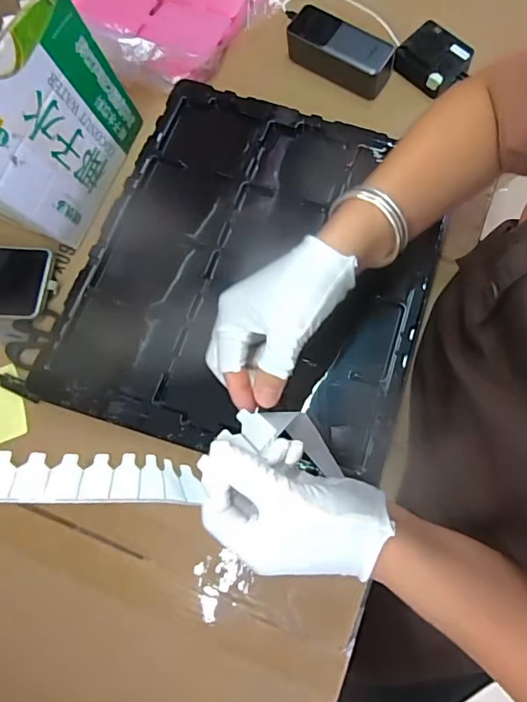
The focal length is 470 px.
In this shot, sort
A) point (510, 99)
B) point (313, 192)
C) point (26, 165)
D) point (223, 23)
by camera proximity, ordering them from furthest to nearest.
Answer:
1. point (223, 23)
2. point (313, 192)
3. point (26, 165)
4. point (510, 99)

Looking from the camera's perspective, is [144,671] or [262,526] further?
[144,671]

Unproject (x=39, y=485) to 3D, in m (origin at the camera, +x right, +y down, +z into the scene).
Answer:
(-0.141, 0.081, 0.361)

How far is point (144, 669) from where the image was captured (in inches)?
19.22

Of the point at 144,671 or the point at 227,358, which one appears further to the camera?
the point at 144,671

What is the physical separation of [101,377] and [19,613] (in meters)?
0.214

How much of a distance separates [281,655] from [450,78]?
2.135 feet

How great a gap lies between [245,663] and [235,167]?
48.5cm

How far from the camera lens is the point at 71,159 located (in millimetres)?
491

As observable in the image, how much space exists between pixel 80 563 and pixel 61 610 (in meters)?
0.037

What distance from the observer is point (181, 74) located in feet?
1.806

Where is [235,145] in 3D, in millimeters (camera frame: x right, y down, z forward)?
(-29, -241, 516)

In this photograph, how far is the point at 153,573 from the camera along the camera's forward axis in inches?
19.99

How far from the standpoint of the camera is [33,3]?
378 mm

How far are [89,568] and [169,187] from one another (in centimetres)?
37.8

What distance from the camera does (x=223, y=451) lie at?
1.050 ft

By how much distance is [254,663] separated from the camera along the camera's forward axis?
48.4 cm

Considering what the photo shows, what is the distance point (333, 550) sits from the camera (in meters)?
0.315

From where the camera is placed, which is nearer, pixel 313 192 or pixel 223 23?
pixel 313 192

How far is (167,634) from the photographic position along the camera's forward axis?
19.41 inches

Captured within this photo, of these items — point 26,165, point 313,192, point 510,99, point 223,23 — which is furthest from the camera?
point 223,23

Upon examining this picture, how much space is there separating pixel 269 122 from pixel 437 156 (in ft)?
0.767

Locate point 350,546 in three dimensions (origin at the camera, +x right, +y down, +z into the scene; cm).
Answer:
(5.9, 11.7, 31.2)
